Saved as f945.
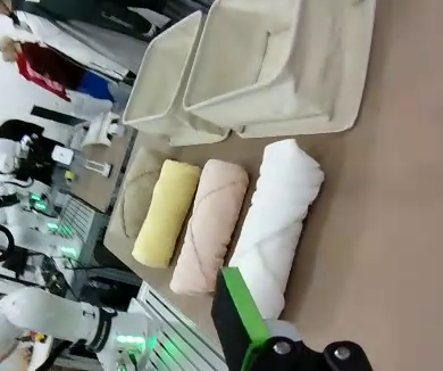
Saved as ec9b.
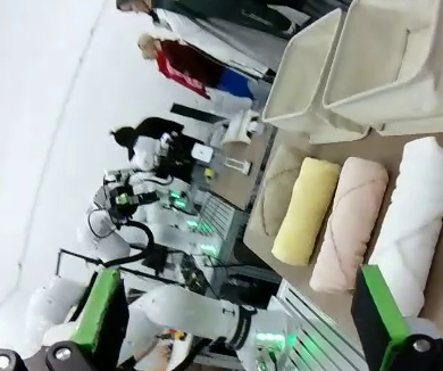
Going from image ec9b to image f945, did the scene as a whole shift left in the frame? Yes.
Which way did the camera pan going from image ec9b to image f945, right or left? Right.
